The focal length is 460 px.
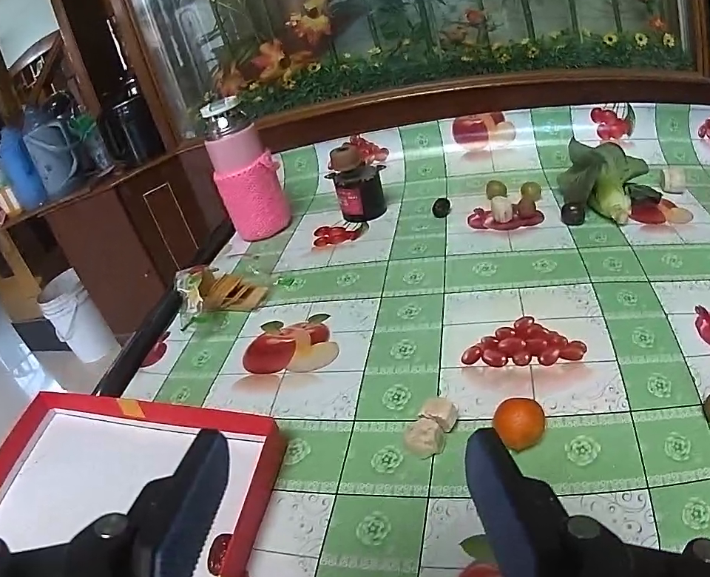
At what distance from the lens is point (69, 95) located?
1.467 metres

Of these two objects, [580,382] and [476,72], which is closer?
[580,382]

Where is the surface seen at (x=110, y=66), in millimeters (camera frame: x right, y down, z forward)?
(-882, -831, 1352)

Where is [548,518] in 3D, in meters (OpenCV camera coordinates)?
(0.038, 0.044, 0.075)

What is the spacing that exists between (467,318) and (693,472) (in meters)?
0.218

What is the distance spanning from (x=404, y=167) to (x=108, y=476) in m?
0.543

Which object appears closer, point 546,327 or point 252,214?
point 546,327

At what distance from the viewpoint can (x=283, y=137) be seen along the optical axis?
1353 mm

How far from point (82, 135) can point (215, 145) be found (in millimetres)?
1269

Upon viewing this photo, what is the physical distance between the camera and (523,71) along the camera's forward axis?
1.186m

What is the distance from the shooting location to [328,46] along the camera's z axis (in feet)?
4.127

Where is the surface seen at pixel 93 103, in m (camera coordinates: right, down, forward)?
(-0.916, -0.676, 1.327)

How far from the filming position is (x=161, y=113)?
1366 mm

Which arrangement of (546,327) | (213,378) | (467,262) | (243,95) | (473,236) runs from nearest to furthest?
(546,327) < (213,378) < (467,262) < (473,236) < (243,95)

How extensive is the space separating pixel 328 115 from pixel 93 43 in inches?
36.71

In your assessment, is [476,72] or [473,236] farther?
[476,72]

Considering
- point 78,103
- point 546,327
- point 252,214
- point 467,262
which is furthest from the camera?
point 78,103

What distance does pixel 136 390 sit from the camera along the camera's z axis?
0.391m

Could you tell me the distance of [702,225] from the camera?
399mm

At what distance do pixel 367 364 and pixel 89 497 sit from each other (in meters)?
0.247

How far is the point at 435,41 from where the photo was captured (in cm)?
122.3

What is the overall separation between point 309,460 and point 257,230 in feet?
1.174

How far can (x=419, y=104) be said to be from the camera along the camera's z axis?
1254mm
